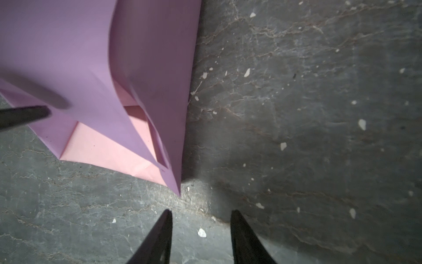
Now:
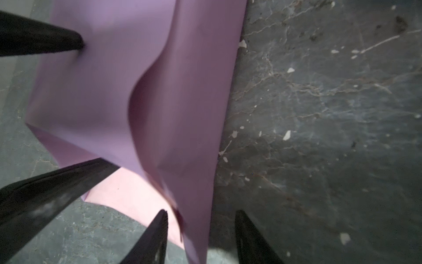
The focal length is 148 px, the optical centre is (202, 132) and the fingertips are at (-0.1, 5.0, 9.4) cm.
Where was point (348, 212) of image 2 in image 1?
[286, 127]
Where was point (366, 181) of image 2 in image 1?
[300, 102]
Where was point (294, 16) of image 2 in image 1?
out of view
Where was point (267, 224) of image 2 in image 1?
[229, 146]
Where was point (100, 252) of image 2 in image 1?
[81, 198]
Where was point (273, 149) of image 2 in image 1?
[236, 85]
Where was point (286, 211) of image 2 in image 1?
[244, 133]
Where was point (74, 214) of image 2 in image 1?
[48, 170]
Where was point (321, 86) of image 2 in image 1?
[275, 29]
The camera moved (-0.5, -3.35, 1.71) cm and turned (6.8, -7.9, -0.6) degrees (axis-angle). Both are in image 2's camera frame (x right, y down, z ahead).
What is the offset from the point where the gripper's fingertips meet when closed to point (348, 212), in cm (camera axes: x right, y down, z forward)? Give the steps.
Match in image 1: (286, 127)
Lens distortion: small, but non-square pixels can throw off triangulation
Depth ≈ 8.6 cm
Right of the camera ≈ 8.5 cm
Down from the camera ≈ 4.4 cm
Offset = (right, down, depth) - fingertips = (8.5, 4.4, 8.6) - (-0.1, 5.0, 9.4) = (8.6, -0.6, -0.8) cm
Between the fingers? no
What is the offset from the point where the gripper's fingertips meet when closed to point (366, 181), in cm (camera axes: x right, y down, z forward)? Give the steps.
Match in image 1: (300, 102)
Lens distortion: small, but non-square pixels can throw off triangulation
Depth ≈ 8.4 cm
Right of the camera ≈ 9.3 cm
Down from the camera ≈ 2.6 cm
Offset = (right, down, depth) - fingertips = (9.3, 2.6, 8.4) - (-0.1, 5.0, 9.4) = (9.4, -2.4, -1.0) cm
Between the fingers? no
